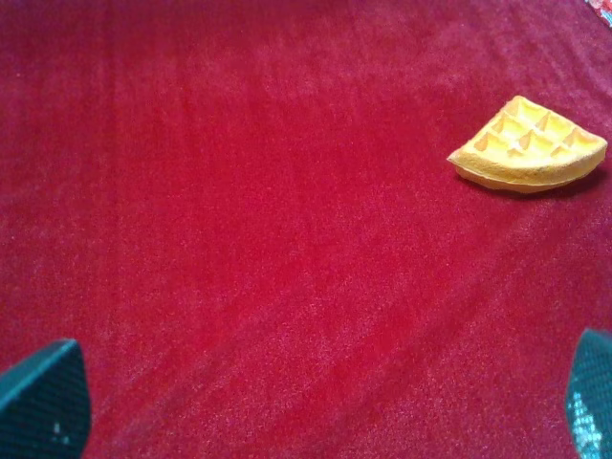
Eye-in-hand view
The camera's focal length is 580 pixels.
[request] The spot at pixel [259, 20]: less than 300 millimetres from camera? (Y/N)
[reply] N.
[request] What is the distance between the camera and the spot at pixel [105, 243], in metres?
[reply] 0.416 metres.
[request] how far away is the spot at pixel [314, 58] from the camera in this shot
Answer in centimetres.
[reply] 52.1 centimetres.
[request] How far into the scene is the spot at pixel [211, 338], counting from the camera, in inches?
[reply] 14.9 inches.
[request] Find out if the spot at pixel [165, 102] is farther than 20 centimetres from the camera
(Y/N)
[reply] Y.
